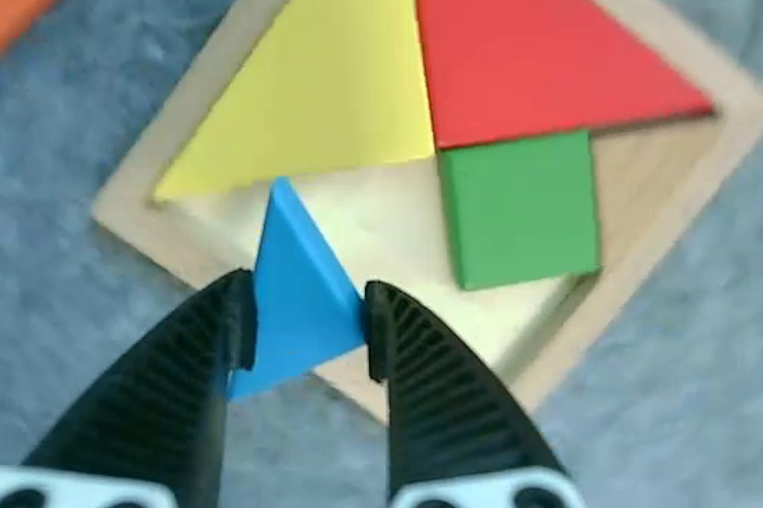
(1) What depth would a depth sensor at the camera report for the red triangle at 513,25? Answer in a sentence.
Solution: The camera is 14.5 cm from the red triangle at 513,25.
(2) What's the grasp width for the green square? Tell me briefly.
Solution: 3.6 cm or so.
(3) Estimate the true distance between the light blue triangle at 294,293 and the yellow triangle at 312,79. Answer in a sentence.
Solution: My estimate is 5.4 cm.
